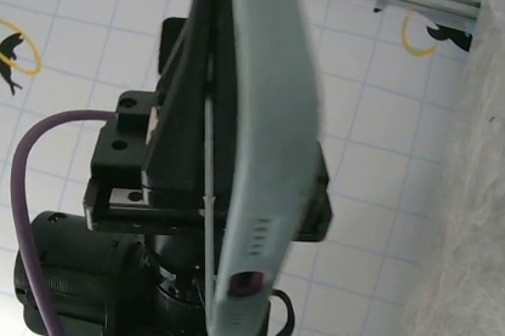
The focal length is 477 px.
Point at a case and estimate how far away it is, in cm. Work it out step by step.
Position in the image: (261, 120)
Opposite edges: (236, 119), (320, 125)
Span in pixels = sqrt((320 - 236)^2 + (125 - 119)^2) = 84 px
Real span: about 1.1 cm
Depth = focal length * real span / span in pixels = 477 * 1.1 / 84 = 6.2 cm
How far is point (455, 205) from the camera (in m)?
0.57
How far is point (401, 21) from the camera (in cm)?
72.8
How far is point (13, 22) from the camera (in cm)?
73.6
